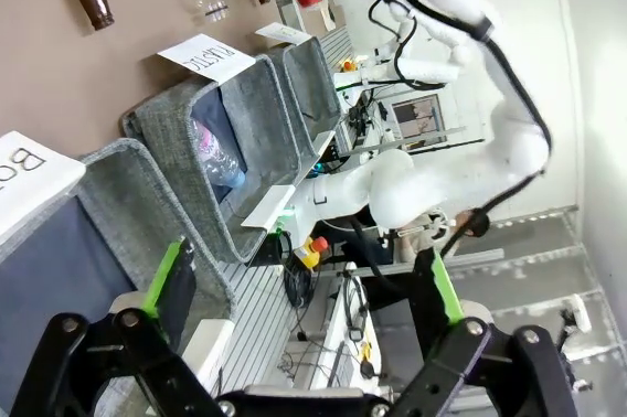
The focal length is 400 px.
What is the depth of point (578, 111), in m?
2.931
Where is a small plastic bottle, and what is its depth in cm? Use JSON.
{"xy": [223, 171], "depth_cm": 63.7}
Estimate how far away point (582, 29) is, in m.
2.479
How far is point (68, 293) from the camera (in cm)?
33.8
